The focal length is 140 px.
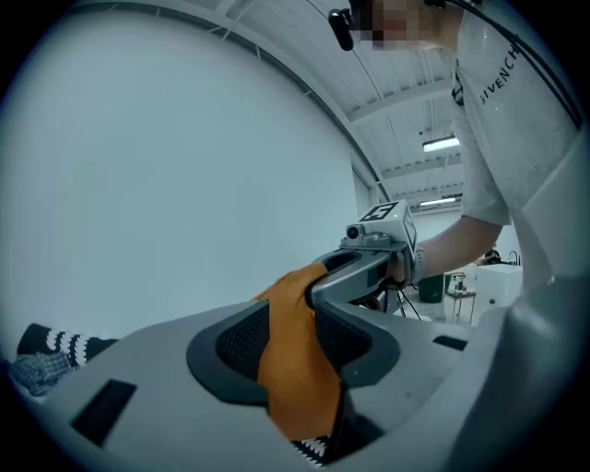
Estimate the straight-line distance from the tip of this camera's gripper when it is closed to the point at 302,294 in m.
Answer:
0.005

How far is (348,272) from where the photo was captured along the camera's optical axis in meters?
0.126

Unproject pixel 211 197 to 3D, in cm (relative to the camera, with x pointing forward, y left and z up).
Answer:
(51.0, 33.2, 14.7)

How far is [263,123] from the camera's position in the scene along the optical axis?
0.736 metres

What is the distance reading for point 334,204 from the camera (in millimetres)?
1226

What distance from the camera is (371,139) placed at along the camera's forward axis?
191.6cm

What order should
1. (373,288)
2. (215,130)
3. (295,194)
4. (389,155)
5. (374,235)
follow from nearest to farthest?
(373,288), (374,235), (215,130), (295,194), (389,155)

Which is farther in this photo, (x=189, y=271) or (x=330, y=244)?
(x=330, y=244)

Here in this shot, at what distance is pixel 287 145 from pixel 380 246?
968 millimetres

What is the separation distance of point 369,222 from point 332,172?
1.297m

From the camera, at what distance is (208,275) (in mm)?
470

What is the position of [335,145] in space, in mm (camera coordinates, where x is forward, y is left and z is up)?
(1464, -504, 1064)

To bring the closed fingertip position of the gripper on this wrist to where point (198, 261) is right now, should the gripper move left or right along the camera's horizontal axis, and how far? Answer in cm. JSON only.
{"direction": "left", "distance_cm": 35.6}

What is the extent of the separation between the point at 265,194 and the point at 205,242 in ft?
1.240

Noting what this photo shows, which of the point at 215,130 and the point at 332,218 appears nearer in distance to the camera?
the point at 215,130

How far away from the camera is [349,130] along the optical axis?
159.7cm

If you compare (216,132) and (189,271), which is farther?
(216,132)

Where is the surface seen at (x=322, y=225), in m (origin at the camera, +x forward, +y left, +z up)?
(1.043, -0.222, 0.064)

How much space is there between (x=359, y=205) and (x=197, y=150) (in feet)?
8.149

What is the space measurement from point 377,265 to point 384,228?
56 millimetres

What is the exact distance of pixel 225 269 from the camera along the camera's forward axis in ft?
1.702

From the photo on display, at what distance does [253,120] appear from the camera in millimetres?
689

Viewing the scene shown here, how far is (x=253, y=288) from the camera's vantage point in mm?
593

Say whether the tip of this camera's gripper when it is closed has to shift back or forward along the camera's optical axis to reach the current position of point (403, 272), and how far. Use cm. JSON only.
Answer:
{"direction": "forward", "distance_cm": 3.1}

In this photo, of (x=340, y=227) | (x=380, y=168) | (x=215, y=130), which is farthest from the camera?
(x=380, y=168)

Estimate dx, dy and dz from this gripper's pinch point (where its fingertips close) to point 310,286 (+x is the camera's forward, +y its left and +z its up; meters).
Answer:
(0.011, -0.008, 0.006)

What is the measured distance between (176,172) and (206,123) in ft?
0.995
